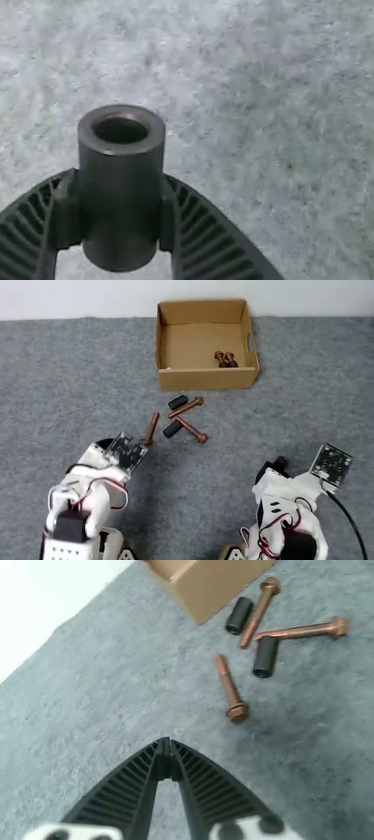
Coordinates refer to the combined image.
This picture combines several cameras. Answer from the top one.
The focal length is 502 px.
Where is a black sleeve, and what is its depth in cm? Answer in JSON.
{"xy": [120, 154], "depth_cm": 10.6}
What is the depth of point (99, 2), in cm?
26.4
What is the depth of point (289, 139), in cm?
21.7
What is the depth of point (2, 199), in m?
0.241
